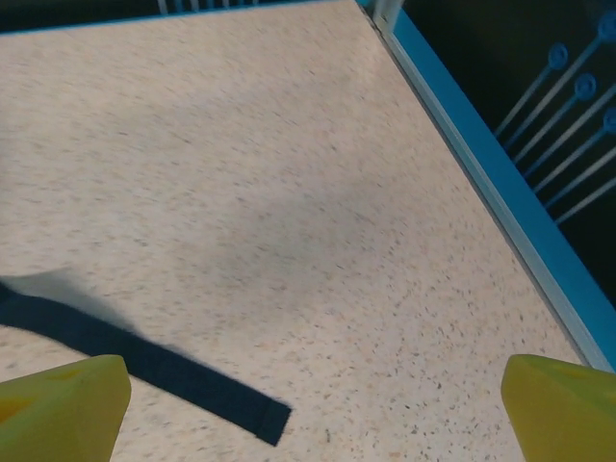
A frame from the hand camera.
> What's the depth of pixel (263, 61) in this frame?
40.5 cm
> How much distance separates the camera from the loose strap at (144, 361)?
25.2 cm
> How far are pixel (143, 191) and the blue side rail at (509, 202) from each other?
33.5 cm
> how much deeper in the frame is pixel (348, 58) than pixel (571, 151)
10.2 cm
> Compute the depth of the blue side rail at (509, 202) in camera coordinates.
36.0 cm
